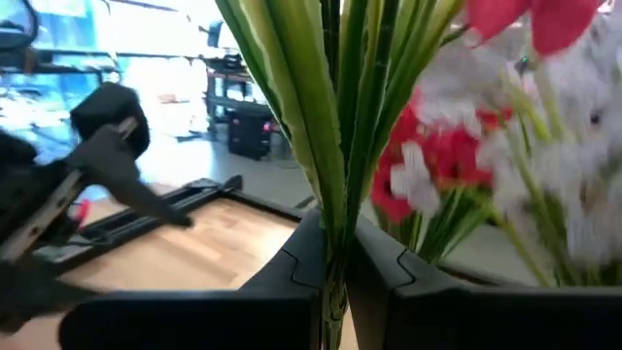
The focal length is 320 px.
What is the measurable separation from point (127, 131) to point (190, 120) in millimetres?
4121

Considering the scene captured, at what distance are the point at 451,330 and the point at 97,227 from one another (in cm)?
61.8

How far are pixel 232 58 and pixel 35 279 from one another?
409.9cm

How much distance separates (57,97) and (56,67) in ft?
1.093

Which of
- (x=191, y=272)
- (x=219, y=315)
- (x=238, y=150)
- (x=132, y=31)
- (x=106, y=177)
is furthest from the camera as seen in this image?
(x=132, y=31)

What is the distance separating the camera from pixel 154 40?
13.886 feet

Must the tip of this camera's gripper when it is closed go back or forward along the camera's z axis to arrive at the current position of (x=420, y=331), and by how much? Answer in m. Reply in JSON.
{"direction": "back", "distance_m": 0.059}

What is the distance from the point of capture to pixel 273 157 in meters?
3.568

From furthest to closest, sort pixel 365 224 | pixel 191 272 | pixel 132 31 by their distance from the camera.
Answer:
1. pixel 132 31
2. pixel 191 272
3. pixel 365 224

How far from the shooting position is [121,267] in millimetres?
467

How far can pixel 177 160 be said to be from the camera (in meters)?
3.253

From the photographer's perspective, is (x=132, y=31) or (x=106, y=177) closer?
(x=106, y=177)

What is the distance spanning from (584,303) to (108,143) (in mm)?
222

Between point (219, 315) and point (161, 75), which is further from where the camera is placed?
point (161, 75)

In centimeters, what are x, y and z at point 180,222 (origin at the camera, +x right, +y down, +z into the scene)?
(-7.8, 3.0, 19.2)

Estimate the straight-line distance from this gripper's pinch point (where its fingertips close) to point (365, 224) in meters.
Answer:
0.018

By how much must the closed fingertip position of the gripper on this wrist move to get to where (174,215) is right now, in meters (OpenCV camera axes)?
(-0.092, 0.007, 0.081)

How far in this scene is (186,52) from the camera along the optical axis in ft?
14.138

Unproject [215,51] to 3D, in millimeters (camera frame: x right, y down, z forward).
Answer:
(-1204, -1554, 4036)

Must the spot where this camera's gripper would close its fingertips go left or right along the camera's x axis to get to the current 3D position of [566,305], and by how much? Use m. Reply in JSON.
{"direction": "right", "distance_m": 0.018}

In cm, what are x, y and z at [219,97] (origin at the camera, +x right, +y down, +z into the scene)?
(-109.7, -90.9, 384.6)

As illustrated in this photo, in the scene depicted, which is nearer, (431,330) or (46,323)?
(431,330)

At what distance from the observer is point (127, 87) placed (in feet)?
0.709

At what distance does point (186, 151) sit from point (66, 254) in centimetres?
326.4

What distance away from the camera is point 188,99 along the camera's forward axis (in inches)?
169.25

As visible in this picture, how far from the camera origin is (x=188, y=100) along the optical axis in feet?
13.971

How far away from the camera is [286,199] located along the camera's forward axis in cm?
263.4
